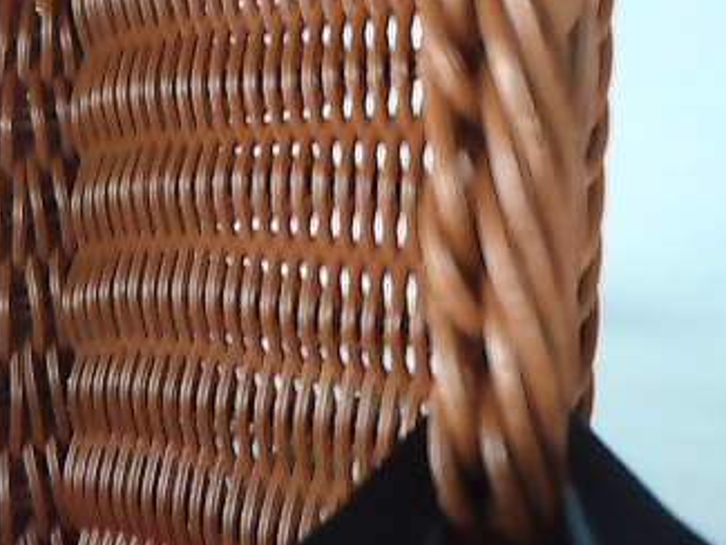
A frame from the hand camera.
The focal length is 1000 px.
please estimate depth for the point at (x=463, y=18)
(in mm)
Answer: 101 millimeters.
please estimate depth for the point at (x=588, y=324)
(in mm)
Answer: 112 millimeters.
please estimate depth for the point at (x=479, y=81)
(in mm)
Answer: 102 millimeters.
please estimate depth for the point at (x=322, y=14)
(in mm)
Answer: 211 millimeters.
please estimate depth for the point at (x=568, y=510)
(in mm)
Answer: 98 millimeters.
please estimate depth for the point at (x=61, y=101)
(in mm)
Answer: 269 millimeters.
